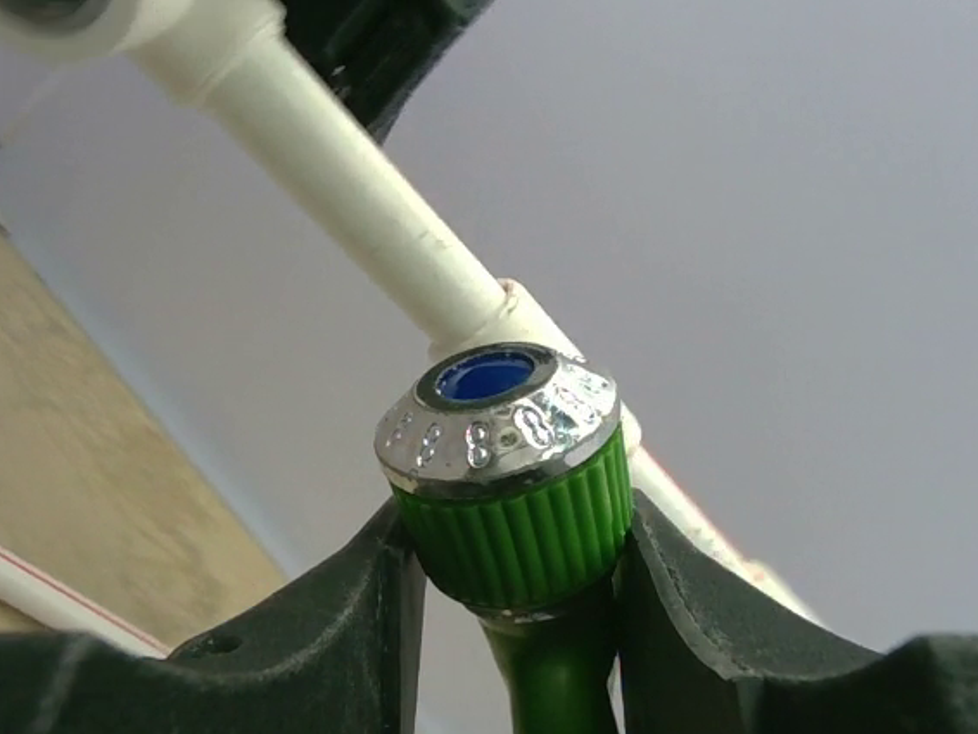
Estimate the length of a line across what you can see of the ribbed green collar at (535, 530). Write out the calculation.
Physical span ~ 3.3 cm
Edge pixels: (421, 561), (631, 504)
Apparent span = sqrt((631 - 421)**2 + (561 - 504)**2) = 218 px
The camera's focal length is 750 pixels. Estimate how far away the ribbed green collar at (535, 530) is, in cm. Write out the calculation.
Depth = focal length * physical span / apparent span = 750 * 3.3 / 218 = 11.4 cm
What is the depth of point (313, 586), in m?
0.094
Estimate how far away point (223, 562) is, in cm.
65.5
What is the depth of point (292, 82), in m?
0.171
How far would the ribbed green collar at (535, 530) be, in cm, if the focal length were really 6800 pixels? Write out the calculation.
Depth = focal length * physical span / apparent span = 6800 * 3.3 / 218 = 102.9 cm
